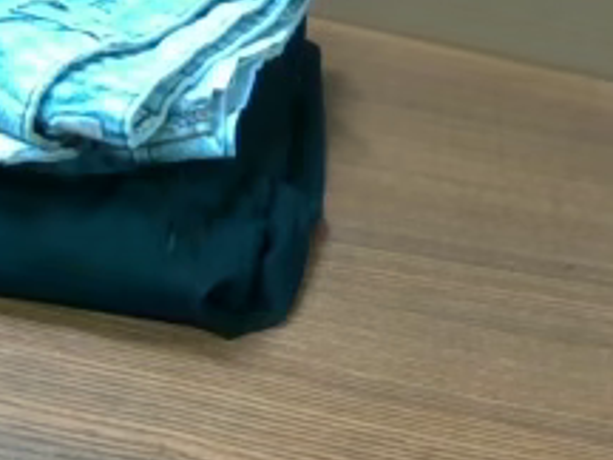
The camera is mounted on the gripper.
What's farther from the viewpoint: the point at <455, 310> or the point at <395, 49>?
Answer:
point at <395, 49>
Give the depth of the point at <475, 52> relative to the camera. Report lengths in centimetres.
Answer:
60.8
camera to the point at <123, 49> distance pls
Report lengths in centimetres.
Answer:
36.9
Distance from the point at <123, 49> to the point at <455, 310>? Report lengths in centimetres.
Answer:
17.3
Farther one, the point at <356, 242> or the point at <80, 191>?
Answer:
point at <356, 242>
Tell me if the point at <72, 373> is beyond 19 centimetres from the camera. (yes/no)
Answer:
yes
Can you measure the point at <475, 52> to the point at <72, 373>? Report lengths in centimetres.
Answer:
37.1
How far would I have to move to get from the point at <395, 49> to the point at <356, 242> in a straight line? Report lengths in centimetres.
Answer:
21.5
